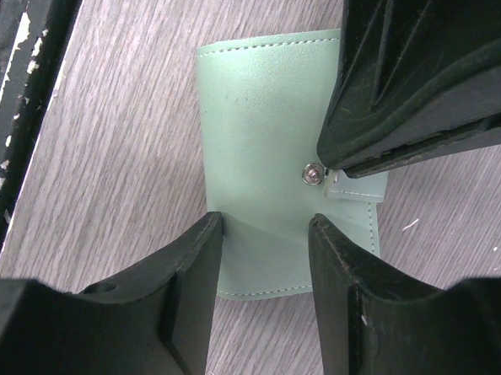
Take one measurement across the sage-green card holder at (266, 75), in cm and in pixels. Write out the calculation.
Physical size ≈ 10.5 cm
Opposite edges: (278, 35), (308, 290)
Size in pixels = √((308 - 278)² + (290 - 35)²) = 257 px
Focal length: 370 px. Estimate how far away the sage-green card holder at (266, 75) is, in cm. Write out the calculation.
Depth = focal length · physical size / size in pixels = 370 · 10.5 / 257 = 15.1 cm
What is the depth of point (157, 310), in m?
0.06
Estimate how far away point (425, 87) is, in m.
0.07
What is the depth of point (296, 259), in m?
0.15
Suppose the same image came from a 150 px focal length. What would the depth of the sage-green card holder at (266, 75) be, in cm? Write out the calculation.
Depth = focal length · physical size / size in pixels = 150 · 10.5 / 257 = 6.1 cm
